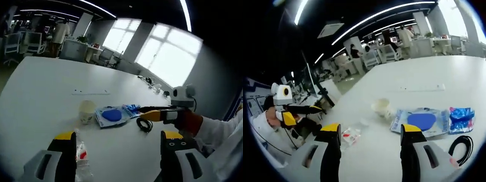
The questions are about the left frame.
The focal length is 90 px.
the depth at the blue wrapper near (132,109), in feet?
The estimated depth of the blue wrapper near (132,109) from the camera is 1.8 ft.
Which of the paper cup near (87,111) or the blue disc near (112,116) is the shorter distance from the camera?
When the paper cup near (87,111) and the blue disc near (112,116) are compared by distance to the camera, the closer is the paper cup.
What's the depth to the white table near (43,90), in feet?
The z-distance from the camera to the white table near (43,90) is 1.1 ft.
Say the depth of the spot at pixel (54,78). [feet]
The z-distance from the camera to the spot at pixel (54,78) is 1.5 ft.
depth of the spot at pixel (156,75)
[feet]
The spot at pixel (156,75) appears at a camera distance of 8.1 ft.
